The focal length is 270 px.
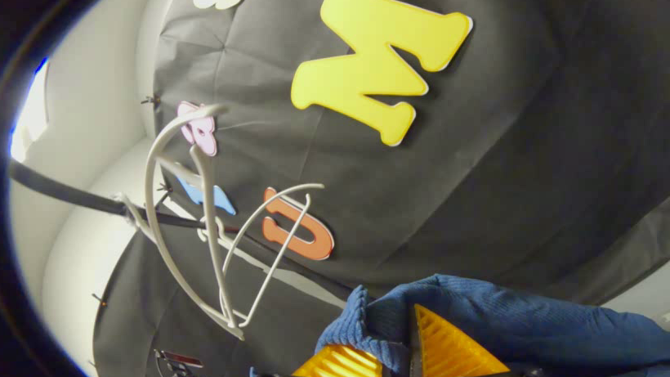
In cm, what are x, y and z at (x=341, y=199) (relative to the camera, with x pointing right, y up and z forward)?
(1.6, -3.3, 71.2)

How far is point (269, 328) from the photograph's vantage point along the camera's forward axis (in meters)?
0.837

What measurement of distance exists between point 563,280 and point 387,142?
78.1 cm

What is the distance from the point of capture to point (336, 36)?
45.9cm

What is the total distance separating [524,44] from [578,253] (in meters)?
0.672

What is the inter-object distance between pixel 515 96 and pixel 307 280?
1.031m

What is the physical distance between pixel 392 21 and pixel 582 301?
3.852 feet

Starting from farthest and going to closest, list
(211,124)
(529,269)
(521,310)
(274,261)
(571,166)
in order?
(274,261) → (211,124) → (529,269) → (571,166) → (521,310)

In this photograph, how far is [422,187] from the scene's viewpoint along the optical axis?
1.923 ft

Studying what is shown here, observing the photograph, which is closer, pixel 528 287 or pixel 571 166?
pixel 571 166

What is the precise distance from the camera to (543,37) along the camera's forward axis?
0.283 meters

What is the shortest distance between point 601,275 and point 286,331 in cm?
117.3

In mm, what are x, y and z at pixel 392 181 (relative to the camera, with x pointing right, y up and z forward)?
(137, 20, 612)

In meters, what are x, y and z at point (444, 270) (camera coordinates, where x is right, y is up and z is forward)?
(0.330, -0.289, 0.720)

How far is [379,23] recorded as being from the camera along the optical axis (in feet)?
1.331

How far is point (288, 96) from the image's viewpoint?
0.594 meters

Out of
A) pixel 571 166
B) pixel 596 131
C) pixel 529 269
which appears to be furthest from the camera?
pixel 529 269

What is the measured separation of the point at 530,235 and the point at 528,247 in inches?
2.02

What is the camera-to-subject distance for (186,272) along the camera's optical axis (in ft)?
2.946

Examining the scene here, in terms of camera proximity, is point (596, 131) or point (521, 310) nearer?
point (521, 310)

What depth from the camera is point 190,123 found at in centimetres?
81.4

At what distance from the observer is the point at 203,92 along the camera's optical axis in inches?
27.99
